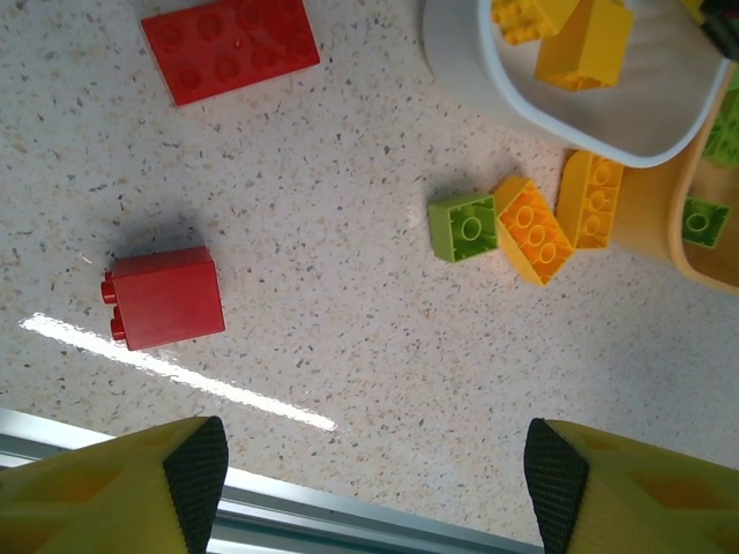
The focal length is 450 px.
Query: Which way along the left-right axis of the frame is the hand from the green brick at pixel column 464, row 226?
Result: left
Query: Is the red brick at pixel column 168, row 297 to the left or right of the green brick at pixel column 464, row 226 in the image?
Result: left
